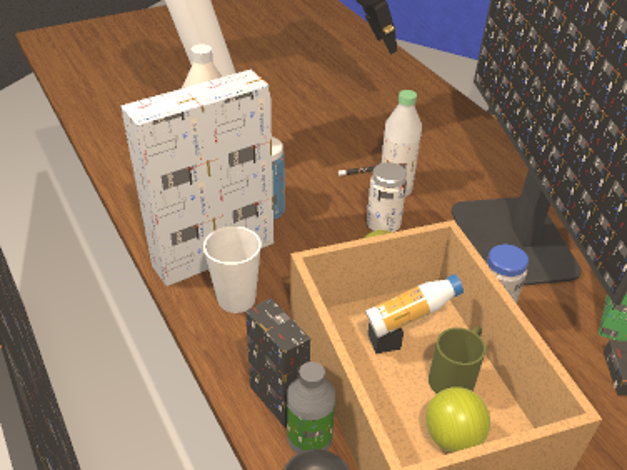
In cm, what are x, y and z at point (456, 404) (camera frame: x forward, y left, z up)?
(83.7, -17.6, -20.9)

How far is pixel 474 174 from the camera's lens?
1356 millimetres

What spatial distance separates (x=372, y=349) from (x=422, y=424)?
144 millimetres

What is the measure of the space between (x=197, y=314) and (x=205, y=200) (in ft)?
0.57

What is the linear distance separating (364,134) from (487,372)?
642 mm

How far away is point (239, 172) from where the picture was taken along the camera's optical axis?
1053 millimetres

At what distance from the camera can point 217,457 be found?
183.2 cm

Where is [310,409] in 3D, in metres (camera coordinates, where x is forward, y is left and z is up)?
(0.805, 0.003, -0.207)

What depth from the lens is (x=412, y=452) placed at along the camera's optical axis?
0.88 metres

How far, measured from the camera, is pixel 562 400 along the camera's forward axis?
0.83 metres

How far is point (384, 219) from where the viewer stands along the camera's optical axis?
46.62 inches

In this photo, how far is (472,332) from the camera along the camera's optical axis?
3.058ft

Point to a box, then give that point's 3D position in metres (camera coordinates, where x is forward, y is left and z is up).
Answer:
[274,354], at (0.827, 0.047, -0.145)

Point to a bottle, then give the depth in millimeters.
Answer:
[310, 409], 805 millimeters

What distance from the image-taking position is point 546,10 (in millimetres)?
1036
